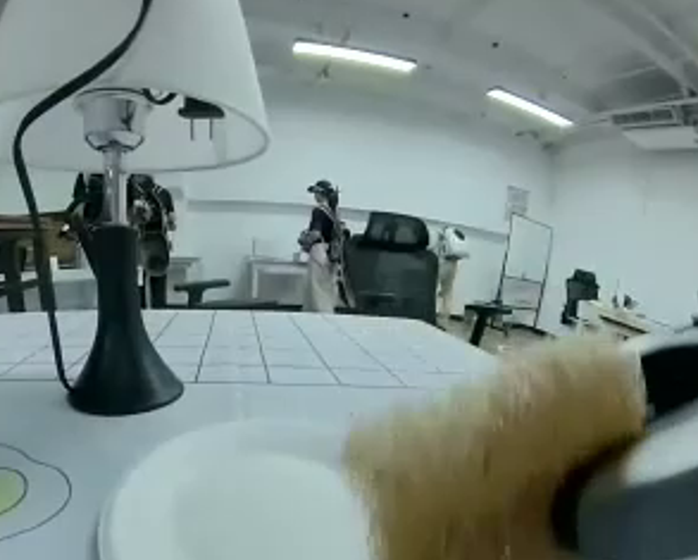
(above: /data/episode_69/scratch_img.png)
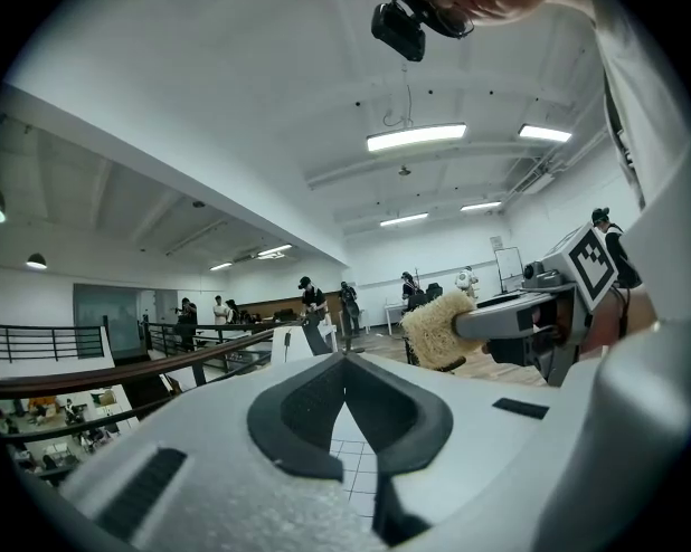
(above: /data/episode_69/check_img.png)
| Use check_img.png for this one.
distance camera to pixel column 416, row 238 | 515.7 cm |
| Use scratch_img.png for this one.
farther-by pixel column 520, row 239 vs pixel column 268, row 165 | 104.7 cm |
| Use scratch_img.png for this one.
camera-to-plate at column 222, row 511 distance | 13.1 cm |
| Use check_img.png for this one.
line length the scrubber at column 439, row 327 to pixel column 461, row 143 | 369.3 cm |
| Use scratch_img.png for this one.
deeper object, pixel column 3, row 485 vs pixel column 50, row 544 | pixel column 3, row 485 |
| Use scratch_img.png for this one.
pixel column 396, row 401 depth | 31.4 cm |
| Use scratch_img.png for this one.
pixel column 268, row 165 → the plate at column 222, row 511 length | 501.3 cm |
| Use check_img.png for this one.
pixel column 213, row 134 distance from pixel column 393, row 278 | 521.4 cm |
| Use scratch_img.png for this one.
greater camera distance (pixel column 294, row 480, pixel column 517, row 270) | pixel column 517, row 270 |
